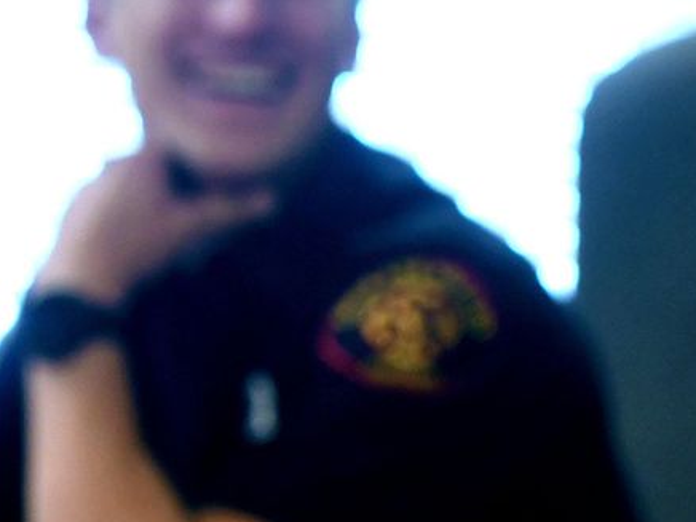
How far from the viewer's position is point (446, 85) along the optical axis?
251 centimetres

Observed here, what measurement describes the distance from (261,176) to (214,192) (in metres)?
0.04

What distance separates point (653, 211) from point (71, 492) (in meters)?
0.51

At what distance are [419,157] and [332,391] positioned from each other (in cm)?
109

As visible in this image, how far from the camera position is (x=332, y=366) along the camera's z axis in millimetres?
1434

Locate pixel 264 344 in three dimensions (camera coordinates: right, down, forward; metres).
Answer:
(-0.06, 0.06, 1.56)

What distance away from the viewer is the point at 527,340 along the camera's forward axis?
143cm

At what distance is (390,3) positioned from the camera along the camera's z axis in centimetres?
253

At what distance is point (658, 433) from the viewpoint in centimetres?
120

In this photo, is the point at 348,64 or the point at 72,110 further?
the point at 72,110

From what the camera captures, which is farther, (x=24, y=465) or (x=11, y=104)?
(x=11, y=104)

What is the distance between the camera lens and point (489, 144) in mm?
2502

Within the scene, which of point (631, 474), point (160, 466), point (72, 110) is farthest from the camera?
point (72, 110)

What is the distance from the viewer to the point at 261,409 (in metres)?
1.59

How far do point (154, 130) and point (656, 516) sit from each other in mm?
622

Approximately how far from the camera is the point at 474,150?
8.20 feet

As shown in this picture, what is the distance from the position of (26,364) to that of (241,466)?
0.23 m

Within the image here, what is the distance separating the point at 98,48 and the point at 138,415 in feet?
1.46

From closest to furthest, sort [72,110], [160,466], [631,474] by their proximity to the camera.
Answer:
[631,474], [160,466], [72,110]

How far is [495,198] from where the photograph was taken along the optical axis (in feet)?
8.15

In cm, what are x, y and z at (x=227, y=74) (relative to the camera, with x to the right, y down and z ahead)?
(-10, -15, 166)

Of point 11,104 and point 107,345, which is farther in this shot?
point 11,104

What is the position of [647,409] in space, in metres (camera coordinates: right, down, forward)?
(0.19, 0.09, 1.22)
